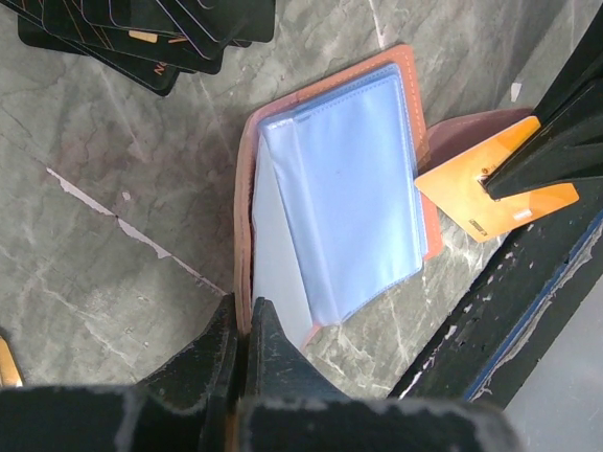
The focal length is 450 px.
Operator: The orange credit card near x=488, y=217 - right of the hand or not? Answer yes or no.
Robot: Yes
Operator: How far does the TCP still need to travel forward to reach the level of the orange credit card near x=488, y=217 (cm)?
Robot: 8.0 centimetres
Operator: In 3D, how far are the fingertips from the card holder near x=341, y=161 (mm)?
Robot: 71 millimetres
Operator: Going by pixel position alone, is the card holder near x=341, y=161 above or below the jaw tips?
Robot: Above
